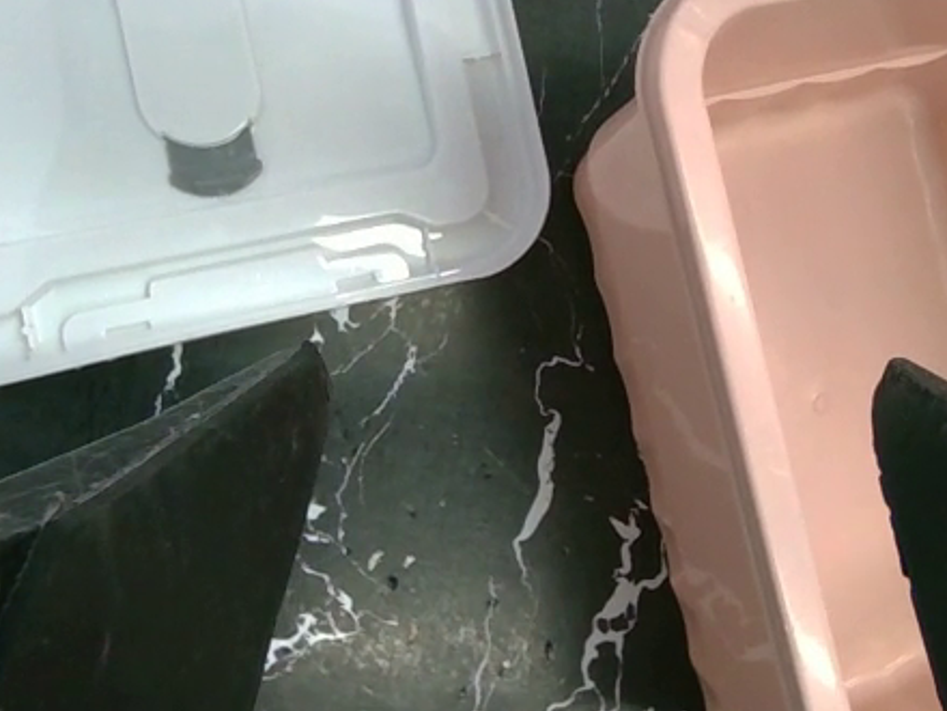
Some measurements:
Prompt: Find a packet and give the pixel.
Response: I can't tell, because I don't see any packet.

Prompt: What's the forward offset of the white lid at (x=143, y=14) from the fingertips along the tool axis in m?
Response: Roughly 0.174 m

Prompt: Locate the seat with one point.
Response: No seat in view, so I can't say.

